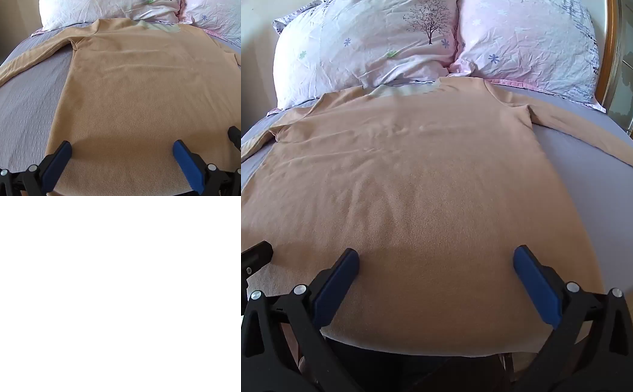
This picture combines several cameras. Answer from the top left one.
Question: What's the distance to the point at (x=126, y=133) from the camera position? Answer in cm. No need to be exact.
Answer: 11cm or so.

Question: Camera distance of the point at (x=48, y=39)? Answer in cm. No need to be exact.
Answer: The point at (x=48, y=39) sits about 29cm away.

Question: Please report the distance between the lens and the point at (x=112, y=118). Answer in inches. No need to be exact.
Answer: Depth: 5in.

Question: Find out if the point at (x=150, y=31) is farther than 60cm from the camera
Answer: No

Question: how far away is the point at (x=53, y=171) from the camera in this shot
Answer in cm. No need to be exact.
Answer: Roughly 6cm from the viewpoint.

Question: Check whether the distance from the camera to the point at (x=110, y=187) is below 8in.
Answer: Yes

